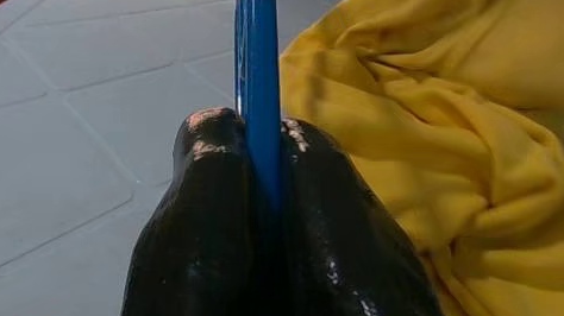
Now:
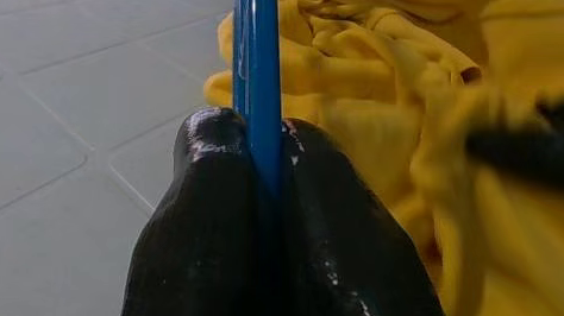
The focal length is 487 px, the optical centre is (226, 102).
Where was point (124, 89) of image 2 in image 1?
[171, 117]
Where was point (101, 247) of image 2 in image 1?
hidden
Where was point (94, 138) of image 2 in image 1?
[141, 170]
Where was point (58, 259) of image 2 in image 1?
[102, 312]
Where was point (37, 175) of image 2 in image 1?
[80, 208]
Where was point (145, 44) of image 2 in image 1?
[192, 68]
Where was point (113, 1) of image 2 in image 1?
[159, 20]
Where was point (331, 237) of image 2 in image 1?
on the gripper
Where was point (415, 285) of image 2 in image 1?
on the gripper
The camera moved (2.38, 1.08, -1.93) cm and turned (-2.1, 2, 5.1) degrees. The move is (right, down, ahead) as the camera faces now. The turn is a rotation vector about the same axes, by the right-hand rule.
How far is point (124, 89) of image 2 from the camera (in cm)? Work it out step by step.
In image 1: (171, 117)
Lens distortion: small
Without the rotation = (171, 117) rotated by (2.1, -2, -5.1) degrees = (155, 105)
Parallax in x = 155 - 124 = 31 px
Pixels from centre = 155 - 226 = -71 px
Depth = (focal length * move right - pixels from centre * move ahead) / parallax = (487 * 2.38 - (-71) * (-1.93)) / 31 = (1159.06 - 137.03) / 31 = 1022.03 / 31 = 33.0 cm
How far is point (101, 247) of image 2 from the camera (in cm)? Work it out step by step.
In image 1: hidden, so can't triangulate
Depth by eye ≈ 21.1 cm
